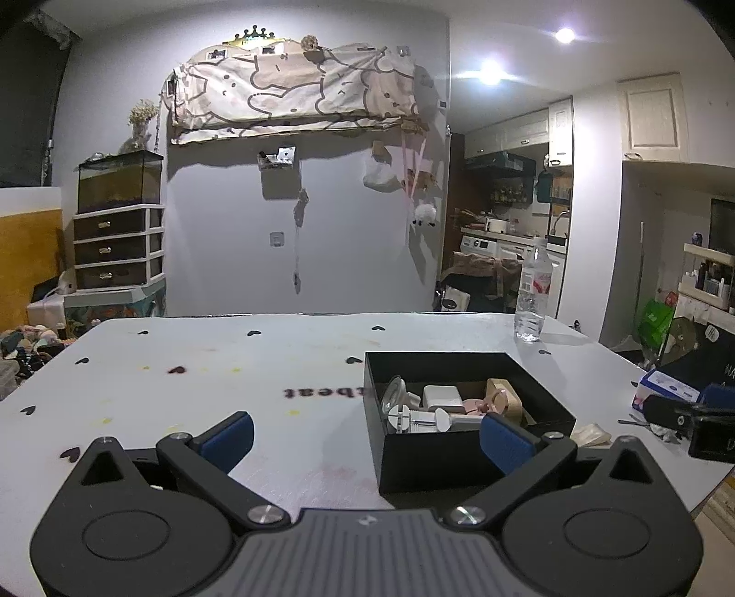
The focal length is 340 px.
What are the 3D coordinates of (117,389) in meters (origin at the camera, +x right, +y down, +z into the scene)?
(-0.370, 0.080, 0.408)

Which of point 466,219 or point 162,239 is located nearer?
point 162,239

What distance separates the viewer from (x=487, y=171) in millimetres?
3034

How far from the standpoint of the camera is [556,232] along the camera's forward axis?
7.825 ft

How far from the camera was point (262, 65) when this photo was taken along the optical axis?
970 mm

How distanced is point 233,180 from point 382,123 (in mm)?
608

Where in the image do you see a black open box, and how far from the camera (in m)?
[464, 453], 0.285 m

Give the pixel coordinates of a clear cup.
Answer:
(396, 399)

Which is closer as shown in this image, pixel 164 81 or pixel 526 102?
pixel 164 81

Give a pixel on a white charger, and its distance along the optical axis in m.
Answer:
[443, 397], 0.407 m

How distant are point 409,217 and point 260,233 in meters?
0.588

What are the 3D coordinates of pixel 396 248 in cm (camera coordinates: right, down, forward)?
(11.9, -35.1, 135.3)

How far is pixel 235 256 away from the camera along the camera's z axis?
1246 millimetres

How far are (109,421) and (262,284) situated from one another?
40.10 inches

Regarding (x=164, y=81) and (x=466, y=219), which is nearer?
(x=164, y=81)

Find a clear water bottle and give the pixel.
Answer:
[532,295]

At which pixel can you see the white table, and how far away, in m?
[183,367], 0.495 m

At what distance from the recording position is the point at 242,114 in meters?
1.016

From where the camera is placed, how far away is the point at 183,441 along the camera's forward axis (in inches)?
3.50

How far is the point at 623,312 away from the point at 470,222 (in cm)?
200.6

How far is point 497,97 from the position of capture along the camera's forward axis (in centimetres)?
192.7

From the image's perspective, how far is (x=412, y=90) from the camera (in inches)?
42.17
